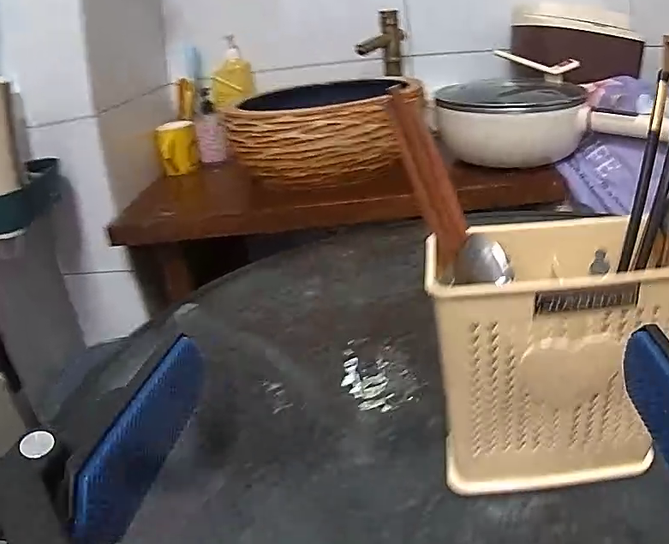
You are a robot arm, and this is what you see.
1. Can you estimate how far the caddy near x=558, y=360 is from pixel x=96, y=448? No need to be exact. Tell me briefly.
The segment joining pixel x=96, y=448 and the caddy near x=558, y=360 has a length of 22 centimetres.
2. Need to know how much deeper the caddy near x=558, y=360 is than pixel x=96, y=448. No need to be exact. Tell me briefly.
From the viewpoint, the caddy near x=558, y=360 is farther than pixel x=96, y=448 by approximately 16 centimetres.
3. distance pixel x=271, y=296 and pixel x=569, y=399
No need to be exact. Tell me briefly.
Taking depth into account, pixel x=271, y=296 and pixel x=569, y=399 are 38 centimetres apart.
4. Checking: how far is pixel x=572, y=182 from my camera right now? No need to be exact. Tell me briefly.
Pixel x=572, y=182 lies at roughly 80 centimetres from the camera.
